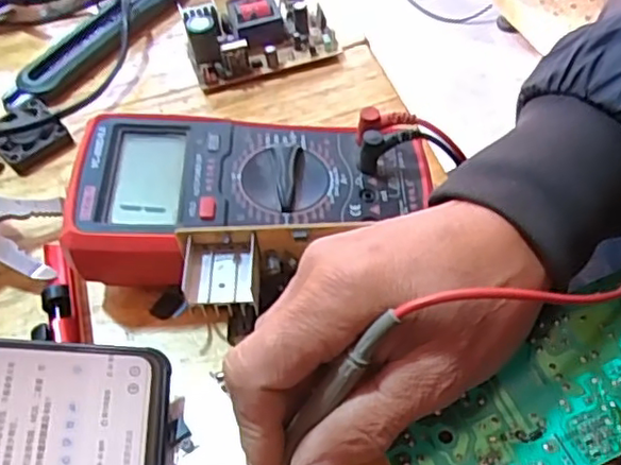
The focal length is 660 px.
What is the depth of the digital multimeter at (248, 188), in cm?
34.9
